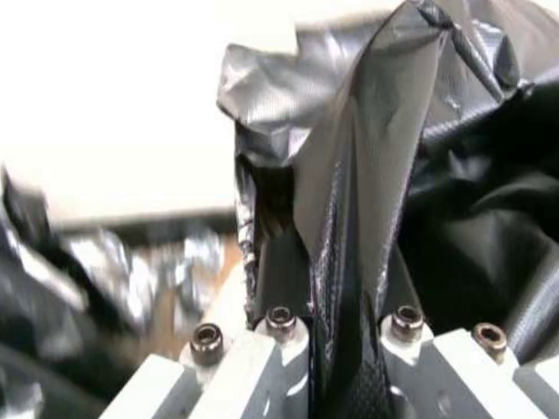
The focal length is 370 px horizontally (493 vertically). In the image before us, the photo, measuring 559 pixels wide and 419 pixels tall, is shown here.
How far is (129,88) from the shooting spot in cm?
42.3

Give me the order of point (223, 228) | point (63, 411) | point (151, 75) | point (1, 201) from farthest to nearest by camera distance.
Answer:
point (223, 228) → point (151, 75) → point (1, 201) → point (63, 411)

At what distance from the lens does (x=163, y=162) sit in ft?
1.611

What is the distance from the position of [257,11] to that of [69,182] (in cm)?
27.4

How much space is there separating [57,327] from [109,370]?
0.188 feet

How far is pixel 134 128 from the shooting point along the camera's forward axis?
452 mm

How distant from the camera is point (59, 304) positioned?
355 millimetres

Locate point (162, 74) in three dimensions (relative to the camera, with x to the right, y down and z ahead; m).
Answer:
(-0.132, -0.114, 0.427)

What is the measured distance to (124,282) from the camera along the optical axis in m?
0.439

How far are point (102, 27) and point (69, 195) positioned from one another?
0.175 m

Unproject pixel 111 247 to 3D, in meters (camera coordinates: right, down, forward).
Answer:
(-0.194, 0.034, 0.435)

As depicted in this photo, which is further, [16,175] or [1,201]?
[16,175]

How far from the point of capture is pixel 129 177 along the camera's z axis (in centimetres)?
48.6

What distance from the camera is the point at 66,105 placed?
411mm

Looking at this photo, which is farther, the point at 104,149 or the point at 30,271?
the point at 104,149

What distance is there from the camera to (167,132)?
1.543 feet

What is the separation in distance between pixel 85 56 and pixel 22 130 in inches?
3.84

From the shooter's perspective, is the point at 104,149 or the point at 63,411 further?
the point at 104,149

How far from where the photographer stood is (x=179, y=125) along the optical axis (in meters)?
0.470

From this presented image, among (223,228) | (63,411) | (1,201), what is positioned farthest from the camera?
(223,228)

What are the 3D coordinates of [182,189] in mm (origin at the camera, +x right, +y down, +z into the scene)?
(-136, -20, 525)

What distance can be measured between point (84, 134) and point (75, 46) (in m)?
0.082

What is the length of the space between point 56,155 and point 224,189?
0.700 feet
